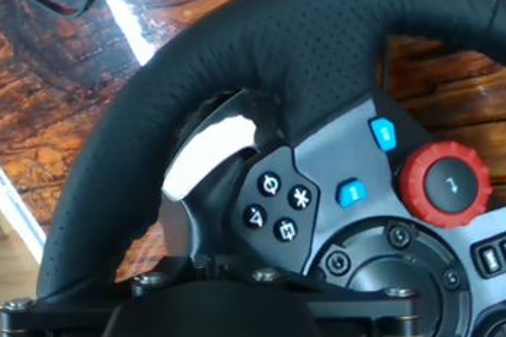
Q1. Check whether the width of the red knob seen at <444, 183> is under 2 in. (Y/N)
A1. Y

